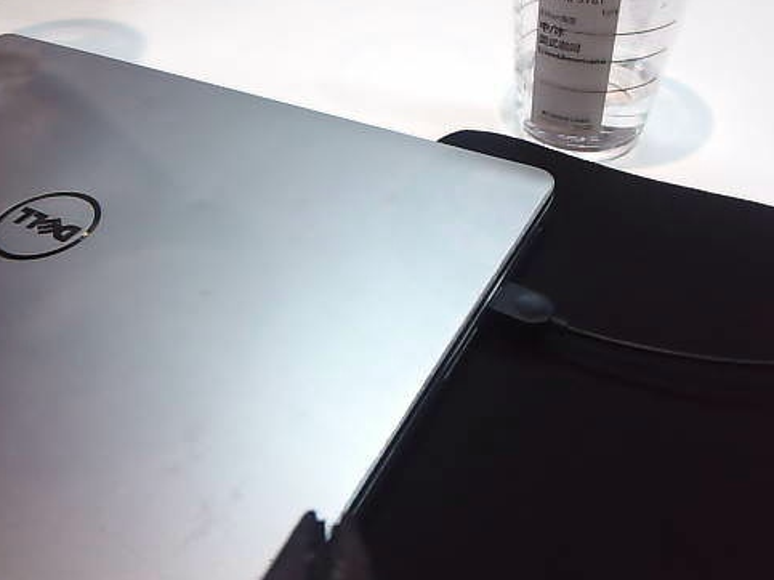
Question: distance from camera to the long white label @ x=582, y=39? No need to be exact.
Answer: 29 centimetres

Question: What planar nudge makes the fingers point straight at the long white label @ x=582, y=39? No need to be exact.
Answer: right by 8 centimetres; up by 1 centimetre

